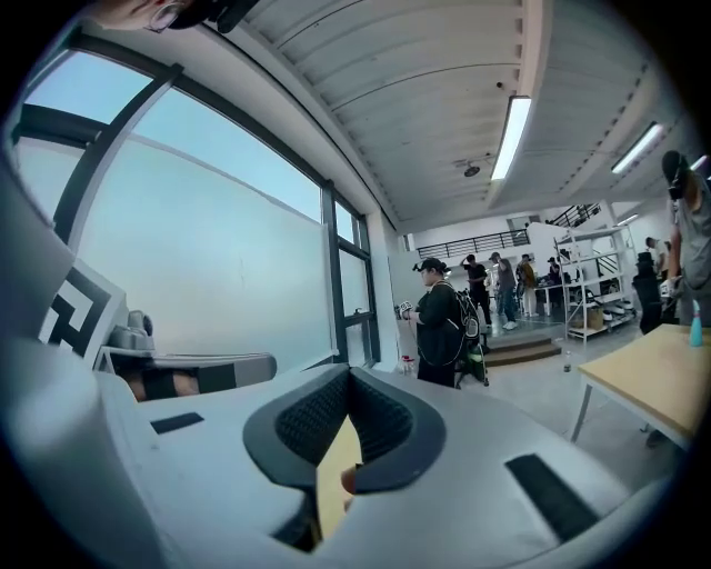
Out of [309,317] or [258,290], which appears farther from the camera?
[309,317]

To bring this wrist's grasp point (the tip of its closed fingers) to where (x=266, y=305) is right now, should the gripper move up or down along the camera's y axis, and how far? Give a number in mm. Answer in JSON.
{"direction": "down", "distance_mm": 72}

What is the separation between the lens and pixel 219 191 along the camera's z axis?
0.72 meters

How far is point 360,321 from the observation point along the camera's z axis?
190.6cm

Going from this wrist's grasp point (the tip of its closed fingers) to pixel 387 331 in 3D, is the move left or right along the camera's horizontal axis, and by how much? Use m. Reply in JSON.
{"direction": "right", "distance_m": 0.478}

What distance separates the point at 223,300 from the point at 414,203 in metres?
3.08

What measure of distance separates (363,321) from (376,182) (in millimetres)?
1804

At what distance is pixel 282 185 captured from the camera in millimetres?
1206

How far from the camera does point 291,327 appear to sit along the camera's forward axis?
108.7cm

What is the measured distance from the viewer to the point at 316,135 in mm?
1105

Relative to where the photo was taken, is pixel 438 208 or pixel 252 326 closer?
pixel 252 326

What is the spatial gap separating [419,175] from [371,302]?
6.274 ft

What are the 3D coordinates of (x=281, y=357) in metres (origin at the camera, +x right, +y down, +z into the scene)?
(-0.442, 0.462, 0.969)

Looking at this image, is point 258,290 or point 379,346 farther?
point 379,346

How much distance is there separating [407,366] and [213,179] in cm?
239.4

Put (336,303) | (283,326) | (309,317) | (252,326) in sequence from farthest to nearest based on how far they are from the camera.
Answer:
(336,303) → (309,317) → (283,326) → (252,326)

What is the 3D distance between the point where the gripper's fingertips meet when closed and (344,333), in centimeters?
142.8

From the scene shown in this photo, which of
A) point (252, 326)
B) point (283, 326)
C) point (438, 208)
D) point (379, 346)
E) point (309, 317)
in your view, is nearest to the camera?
point (252, 326)

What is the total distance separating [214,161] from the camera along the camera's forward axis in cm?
69.9

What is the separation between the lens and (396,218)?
122.50 inches

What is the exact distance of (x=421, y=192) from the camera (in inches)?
94.70

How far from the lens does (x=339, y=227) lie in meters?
2.00

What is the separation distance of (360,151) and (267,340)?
2.05m

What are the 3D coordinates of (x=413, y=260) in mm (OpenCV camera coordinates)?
(821, -312, 2120)

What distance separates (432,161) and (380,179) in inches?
28.95

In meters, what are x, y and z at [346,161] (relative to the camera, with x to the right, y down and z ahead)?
(-0.056, -1.260, 1.499)

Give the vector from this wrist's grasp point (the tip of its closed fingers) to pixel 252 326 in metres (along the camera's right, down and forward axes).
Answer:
(-0.541, 0.180, 0.733)
